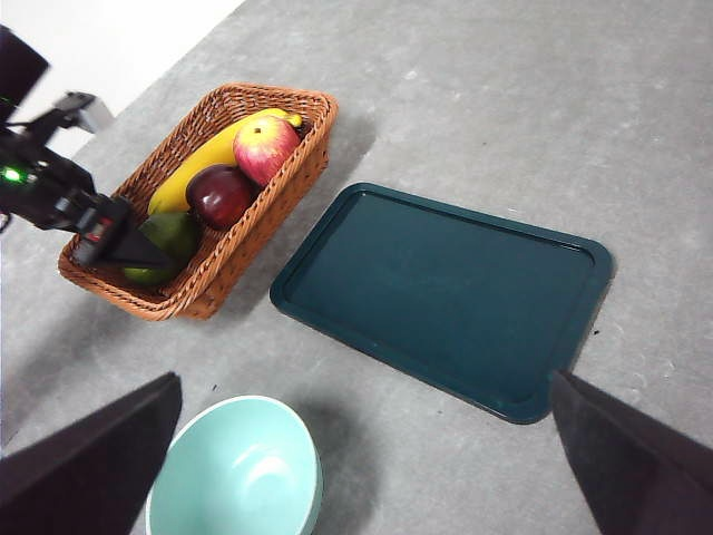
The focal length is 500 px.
The spot at <574, 270> appears at a camera distance of 40.0cm.
Looking at the spot at <303, 394> and the spot at <280, 183>, the one further back is the spot at <280, 183>.
From where the picture was taken, the spot at <325, 153> is about 55.7cm away.
The distance from the camera to the spot at <553, 210> is 44.5cm.
The estimated depth of the spot at <335, 379> from the camera is 41.1cm.
The depth of the spot at <643, 222> is 41.2cm.
